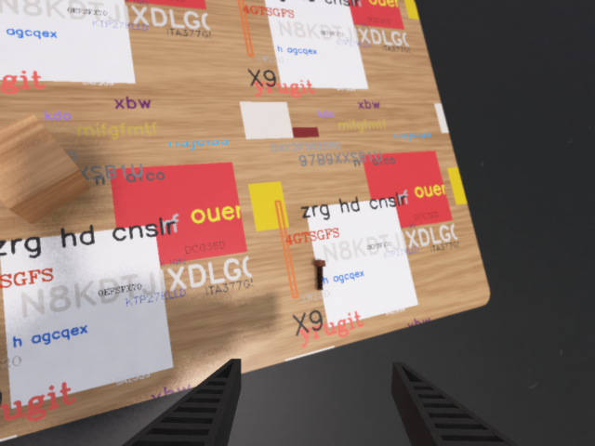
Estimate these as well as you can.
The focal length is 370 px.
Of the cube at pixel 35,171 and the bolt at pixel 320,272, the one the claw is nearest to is the bolt.
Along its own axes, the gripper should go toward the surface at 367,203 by 57 mm right and 57 mm up.
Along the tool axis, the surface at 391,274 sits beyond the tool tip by 183 mm.
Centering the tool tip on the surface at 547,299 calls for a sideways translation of 267 mm right.
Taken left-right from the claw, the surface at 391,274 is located 79 mm right.
